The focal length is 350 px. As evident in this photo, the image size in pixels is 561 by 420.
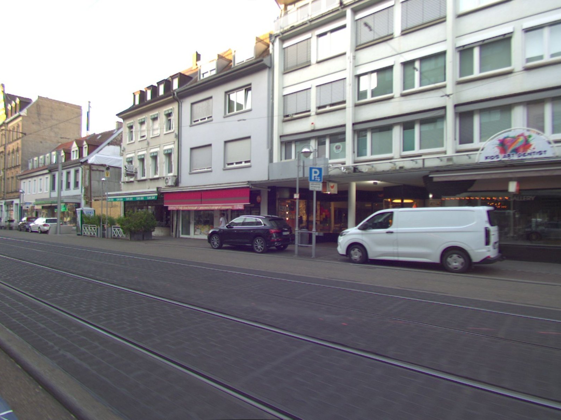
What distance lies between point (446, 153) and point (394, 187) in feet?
13.2

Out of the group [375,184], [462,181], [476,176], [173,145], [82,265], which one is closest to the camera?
[82,265]

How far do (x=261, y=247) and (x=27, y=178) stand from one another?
1865 inches

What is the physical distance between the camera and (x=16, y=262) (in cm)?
1033

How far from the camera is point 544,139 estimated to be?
39.6 ft

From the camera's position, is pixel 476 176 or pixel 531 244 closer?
pixel 476 176

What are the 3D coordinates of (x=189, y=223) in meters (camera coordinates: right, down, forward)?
(-6.47, 0.94, 24.44)

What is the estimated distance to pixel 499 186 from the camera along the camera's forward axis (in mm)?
13732

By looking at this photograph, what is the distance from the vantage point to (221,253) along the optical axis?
15.9m

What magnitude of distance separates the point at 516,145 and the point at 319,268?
7898 mm

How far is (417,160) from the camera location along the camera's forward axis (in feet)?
52.4

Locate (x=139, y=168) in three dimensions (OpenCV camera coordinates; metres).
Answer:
(-12.11, -3.49, 29.18)

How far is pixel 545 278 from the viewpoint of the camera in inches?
393

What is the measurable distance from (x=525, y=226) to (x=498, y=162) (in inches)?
135

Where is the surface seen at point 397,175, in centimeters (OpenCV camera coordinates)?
(488, -141, 1515)

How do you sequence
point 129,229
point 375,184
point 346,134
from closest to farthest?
point 375,184 < point 346,134 < point 129,229

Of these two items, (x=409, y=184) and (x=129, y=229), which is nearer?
(x=409, y=184)

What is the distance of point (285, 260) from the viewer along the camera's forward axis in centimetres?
1347

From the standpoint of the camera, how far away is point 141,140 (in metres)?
28.9

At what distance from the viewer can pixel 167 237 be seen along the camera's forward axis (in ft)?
89.4

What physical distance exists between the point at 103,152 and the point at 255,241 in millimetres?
30042

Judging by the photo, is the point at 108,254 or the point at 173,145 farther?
the point at 173,145

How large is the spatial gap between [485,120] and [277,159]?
32.9ft
